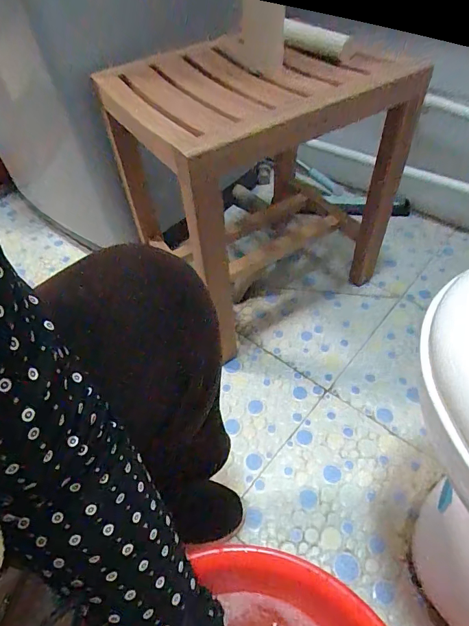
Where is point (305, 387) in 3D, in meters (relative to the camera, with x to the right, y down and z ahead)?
(0.136, 0.142, 0.765)

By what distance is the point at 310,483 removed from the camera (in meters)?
0.65

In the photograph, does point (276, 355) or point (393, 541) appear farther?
point (276, 355)

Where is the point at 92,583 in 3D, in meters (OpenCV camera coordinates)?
(-0.095, 0.181, 0.268)

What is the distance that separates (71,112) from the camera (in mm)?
733

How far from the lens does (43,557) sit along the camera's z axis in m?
0.26

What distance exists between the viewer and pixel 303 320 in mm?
861

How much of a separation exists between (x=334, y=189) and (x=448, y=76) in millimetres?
397

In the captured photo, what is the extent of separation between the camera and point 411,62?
2.063 feet

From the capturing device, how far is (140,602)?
27.9cm

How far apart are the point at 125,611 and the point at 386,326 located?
71.4 centimetres

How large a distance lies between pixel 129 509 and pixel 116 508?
0.036 feet

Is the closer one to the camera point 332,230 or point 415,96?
point 415,96

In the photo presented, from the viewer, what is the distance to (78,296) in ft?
1.21

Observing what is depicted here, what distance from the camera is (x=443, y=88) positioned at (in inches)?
30.58

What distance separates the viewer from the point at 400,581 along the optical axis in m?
0.55

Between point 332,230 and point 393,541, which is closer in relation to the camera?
point 393,541

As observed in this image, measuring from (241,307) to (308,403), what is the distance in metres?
0.27

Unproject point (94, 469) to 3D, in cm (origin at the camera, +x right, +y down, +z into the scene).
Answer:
(-9.2, 10.2, 26.1)

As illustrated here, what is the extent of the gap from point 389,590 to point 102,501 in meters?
0.48

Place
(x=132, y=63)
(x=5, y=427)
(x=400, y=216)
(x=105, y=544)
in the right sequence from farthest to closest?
(x=400, y=216), (x=132, y=63), (x=105, y=544), (x=5, y=427)

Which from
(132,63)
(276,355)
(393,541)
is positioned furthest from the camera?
(276,355)

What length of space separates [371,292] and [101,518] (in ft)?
2.53
